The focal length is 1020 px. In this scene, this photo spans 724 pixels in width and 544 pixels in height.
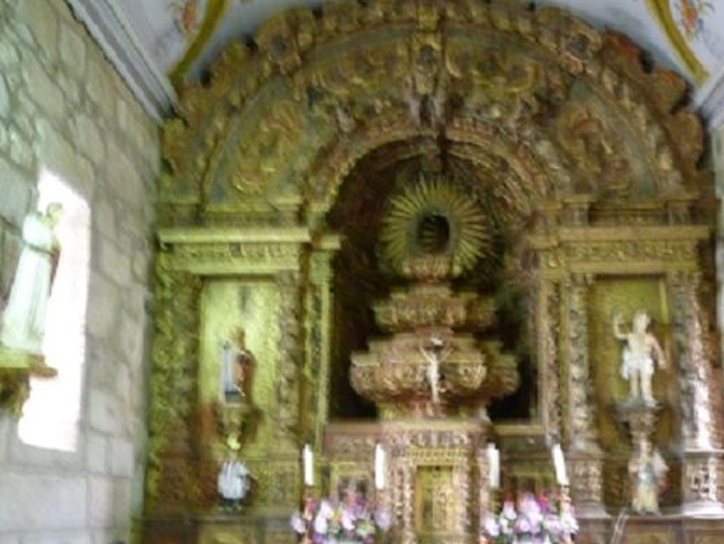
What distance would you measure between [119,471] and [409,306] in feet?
8.24

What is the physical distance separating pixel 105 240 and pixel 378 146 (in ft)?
8.52

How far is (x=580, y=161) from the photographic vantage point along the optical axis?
8429 millimetres

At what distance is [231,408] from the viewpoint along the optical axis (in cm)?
788

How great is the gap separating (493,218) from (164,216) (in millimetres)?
2877

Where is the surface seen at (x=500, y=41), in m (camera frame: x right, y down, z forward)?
(1.18, -1.95, 8.72)

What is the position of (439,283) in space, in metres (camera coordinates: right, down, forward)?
(0.63, 0.10, 8.28)

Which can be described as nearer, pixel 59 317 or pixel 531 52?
pixel 59 317

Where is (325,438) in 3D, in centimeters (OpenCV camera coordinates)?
(-29, 130, 799)

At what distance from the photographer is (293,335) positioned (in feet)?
26.4

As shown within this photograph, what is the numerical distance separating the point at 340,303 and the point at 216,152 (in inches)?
65.0

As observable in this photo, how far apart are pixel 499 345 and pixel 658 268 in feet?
4.66

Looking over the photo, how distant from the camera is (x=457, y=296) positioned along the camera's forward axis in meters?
8.15

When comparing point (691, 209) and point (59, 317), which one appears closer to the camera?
point (59, 317)

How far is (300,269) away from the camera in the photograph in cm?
828

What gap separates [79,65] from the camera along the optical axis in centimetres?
678

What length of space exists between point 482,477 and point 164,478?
242 centimetres

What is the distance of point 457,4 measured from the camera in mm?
8745

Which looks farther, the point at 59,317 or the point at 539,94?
the point at 539,94

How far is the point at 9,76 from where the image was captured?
18.6ft

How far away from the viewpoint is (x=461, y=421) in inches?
292
